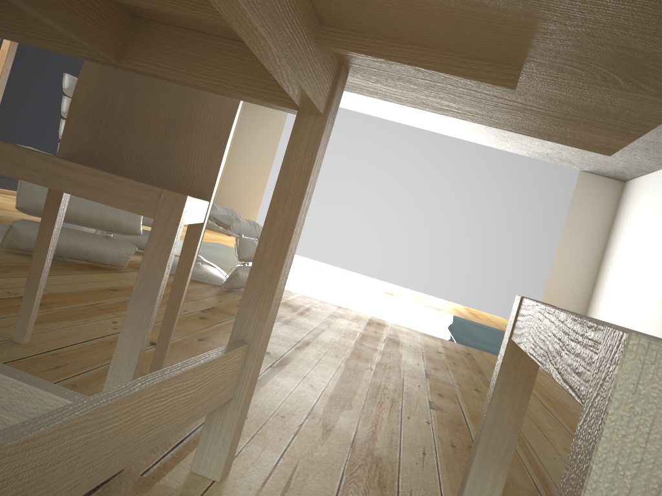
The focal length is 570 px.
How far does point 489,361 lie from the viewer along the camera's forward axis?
11.0 feet

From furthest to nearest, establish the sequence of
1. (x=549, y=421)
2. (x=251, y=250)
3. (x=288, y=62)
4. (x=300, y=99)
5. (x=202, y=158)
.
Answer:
1. (x=251, y=250)
2. (x=549, y=421)
3. (x=202, y=158)
4. (x=300, y=99)
5. (x=288, y=62)

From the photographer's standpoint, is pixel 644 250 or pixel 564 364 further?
pixel 644 250

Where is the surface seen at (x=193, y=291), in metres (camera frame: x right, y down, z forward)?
(-0.66, 0.29, 2.74)

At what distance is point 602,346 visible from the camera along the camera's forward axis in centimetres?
32

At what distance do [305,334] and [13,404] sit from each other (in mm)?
2003

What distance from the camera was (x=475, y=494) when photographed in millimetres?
643

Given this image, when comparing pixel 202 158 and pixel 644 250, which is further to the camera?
pixel 644 250

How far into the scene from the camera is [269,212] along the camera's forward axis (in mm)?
953

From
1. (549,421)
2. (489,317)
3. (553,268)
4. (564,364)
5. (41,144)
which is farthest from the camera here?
(553,268)

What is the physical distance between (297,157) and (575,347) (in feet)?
2.10

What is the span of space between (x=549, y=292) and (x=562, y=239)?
81 cm

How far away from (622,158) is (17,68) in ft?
22.3

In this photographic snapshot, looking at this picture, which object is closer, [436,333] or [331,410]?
[331,410]

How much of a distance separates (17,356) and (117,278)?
1.28 m

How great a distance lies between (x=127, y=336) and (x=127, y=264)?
195cm

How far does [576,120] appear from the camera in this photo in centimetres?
88

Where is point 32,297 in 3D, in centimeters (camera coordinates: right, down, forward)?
(-68, 15, 131)

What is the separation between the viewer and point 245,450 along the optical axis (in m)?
1.10

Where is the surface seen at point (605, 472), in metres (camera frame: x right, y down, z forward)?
(0.14, 0.12, 0.29)

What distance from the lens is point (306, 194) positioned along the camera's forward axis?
950 mm

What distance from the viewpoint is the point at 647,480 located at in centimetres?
28

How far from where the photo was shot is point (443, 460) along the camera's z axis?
1381 mm
